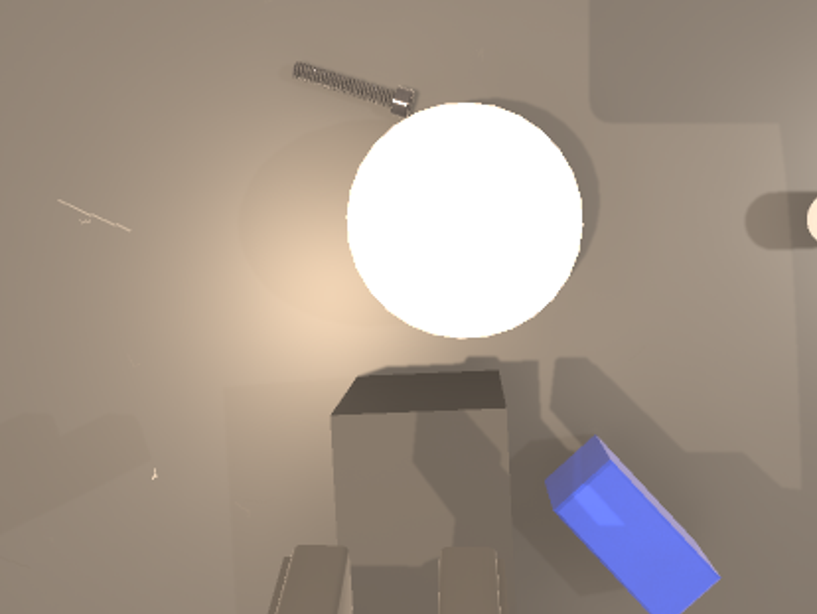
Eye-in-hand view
Checking the bolt against the ball, the one nearer my gripper is the ball.
Checking the block located at <630, 532> against the spot at <58, 457>, the one nearer my gripper is the block located at <630, 532>.
